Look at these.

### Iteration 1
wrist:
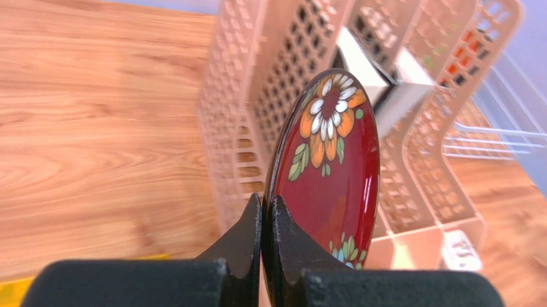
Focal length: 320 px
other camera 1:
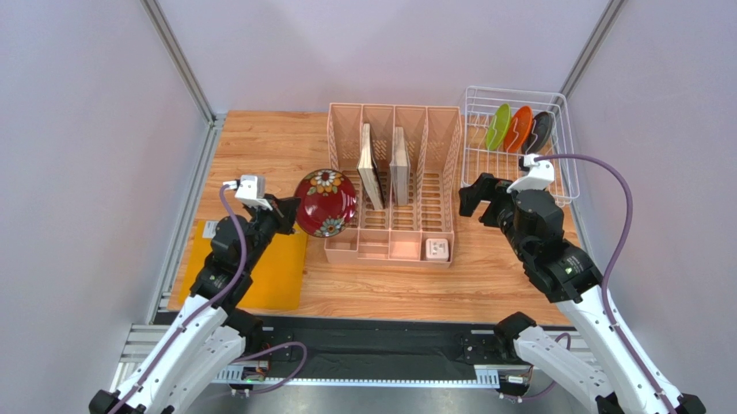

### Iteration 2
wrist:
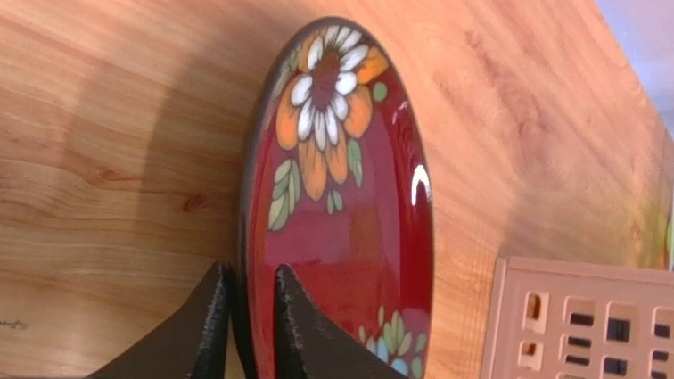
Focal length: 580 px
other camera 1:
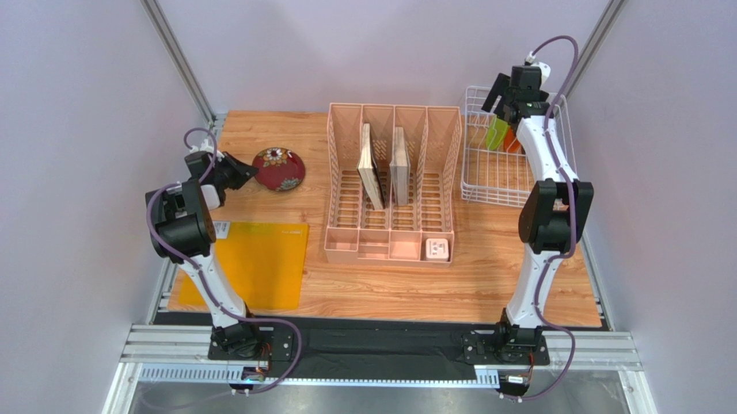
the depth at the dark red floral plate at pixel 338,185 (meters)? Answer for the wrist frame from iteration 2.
Approx. 0.214 metres
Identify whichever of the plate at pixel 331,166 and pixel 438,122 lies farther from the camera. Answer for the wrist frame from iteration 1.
Pixel 438,122
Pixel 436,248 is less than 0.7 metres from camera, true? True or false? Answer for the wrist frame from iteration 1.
True
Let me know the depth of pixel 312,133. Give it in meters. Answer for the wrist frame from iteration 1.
Approx. 0.167 metres
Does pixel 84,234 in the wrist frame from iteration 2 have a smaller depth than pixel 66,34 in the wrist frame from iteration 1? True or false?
True
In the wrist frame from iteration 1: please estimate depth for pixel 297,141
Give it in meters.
Approx. 0.157 metres
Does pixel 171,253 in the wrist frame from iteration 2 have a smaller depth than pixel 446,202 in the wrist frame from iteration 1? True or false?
True
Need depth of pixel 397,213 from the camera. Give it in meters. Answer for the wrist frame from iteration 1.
Approx. 0.446 metres
